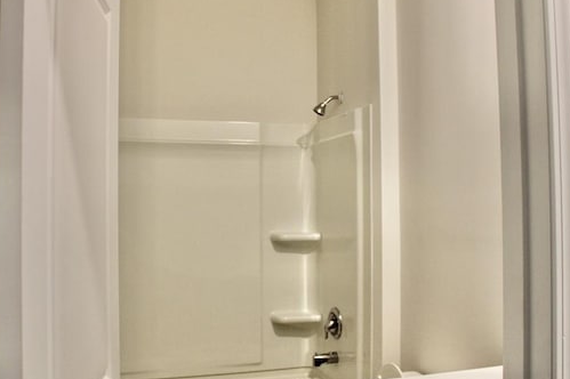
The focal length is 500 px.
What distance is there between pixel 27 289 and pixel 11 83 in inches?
12.3

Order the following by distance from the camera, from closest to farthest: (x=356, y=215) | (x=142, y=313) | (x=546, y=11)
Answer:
(x=546, y=11) → (x=356, y=215) → (x=142, y=313)

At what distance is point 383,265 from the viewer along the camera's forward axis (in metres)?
1.89

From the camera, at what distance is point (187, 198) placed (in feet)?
8.17

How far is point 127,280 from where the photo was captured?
2.39m

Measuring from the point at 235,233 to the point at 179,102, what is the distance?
728mm

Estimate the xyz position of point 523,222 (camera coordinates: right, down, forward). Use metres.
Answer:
(0.31, 0.04, 0.64)

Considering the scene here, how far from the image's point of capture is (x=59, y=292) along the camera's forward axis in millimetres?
918

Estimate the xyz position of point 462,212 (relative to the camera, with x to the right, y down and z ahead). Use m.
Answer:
(0.55, 0.07, 1.54)

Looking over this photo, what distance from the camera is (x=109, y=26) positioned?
4.57 feet

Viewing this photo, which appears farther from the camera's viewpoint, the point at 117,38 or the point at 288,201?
the point at 288,201

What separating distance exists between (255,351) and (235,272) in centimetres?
41

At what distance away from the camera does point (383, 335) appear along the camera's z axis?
6.14 feet

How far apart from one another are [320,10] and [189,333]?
5.95 ft

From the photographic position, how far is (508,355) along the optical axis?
0.66 meters

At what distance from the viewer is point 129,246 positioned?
2.40 metres

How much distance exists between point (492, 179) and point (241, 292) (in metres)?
1.49

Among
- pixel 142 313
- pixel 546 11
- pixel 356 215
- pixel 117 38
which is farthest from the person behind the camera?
pixel 142 313

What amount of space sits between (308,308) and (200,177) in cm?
88

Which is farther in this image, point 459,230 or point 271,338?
point 271,338

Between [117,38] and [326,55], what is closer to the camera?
[117,38]

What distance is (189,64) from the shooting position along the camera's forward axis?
2.56 meters

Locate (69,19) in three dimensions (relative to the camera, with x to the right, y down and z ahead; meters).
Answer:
(-0.43, -0.34, 1.00)
